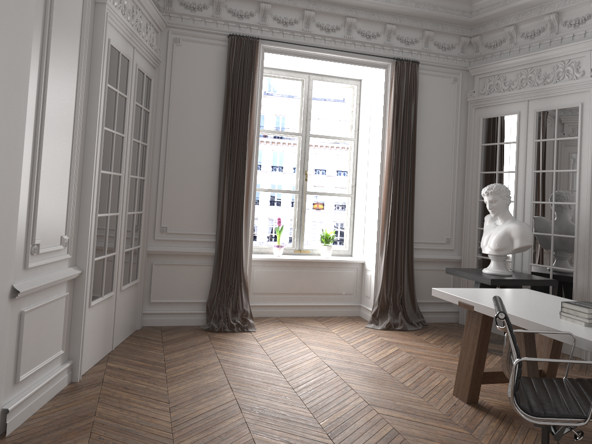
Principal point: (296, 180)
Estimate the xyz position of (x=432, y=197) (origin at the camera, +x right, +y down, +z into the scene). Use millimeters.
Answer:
(1665, 207, 6248)

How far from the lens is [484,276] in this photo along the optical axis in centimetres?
491

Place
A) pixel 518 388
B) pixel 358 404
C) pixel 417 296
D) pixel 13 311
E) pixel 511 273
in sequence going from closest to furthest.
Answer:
pixel 518 388
pixel 13 311
pixel 358 404
pixel 511 273
pixel 417 296

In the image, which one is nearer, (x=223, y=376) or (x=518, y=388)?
(x=518, y=388)

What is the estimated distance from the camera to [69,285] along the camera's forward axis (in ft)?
11.7

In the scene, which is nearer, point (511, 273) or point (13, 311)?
point (13, 311)

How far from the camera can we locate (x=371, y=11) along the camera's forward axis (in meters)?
5.96

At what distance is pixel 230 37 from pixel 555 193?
3.80 metres

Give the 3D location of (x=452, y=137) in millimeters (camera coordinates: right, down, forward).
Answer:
(1943, -537, 6348)

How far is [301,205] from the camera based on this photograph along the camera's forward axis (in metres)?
6.46

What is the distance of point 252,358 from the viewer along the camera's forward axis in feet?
14.4

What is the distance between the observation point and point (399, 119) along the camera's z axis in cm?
601

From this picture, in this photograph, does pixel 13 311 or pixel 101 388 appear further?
pixel 101 388

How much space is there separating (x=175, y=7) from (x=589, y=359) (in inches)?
214

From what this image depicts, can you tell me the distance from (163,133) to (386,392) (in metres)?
3.32

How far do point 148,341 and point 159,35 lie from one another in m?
3.01

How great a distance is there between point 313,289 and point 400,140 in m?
2.06

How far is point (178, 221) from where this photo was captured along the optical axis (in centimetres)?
539

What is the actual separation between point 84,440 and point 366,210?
4.24 metres

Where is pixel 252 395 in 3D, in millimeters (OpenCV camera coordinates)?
(-304, 1495, 3560)

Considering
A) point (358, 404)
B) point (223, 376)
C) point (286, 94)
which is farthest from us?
point (286, 94)

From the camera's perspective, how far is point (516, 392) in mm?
2235

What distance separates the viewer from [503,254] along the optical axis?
5.02 meters
